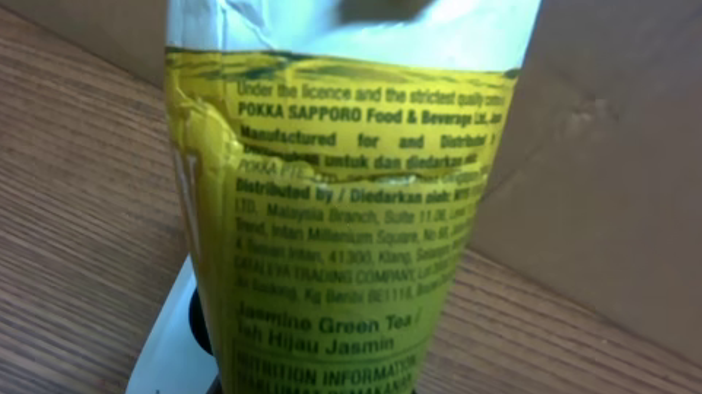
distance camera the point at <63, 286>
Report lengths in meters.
0.206 m
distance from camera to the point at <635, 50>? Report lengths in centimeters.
20.0 cm
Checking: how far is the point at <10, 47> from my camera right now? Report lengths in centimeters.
25.5 cm
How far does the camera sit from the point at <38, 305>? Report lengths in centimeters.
19.8 cm
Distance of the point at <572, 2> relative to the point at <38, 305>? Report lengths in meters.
0.258 m
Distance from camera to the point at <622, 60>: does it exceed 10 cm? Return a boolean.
True
